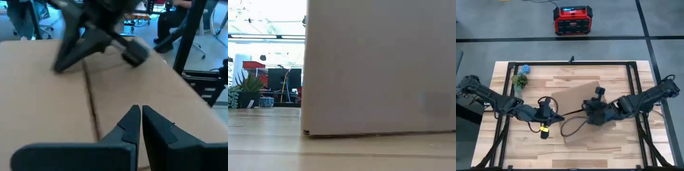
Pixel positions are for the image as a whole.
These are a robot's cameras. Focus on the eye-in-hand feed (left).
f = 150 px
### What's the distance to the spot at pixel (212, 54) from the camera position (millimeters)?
2490 millimeters

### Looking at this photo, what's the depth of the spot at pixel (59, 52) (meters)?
0.220 meters

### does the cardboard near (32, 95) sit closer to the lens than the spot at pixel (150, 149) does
no

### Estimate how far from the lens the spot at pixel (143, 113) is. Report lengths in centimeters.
9.2 centimeters

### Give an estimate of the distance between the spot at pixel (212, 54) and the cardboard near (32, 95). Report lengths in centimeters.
295.4 centimeters

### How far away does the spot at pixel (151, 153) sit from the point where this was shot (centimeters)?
7.8 centimeters

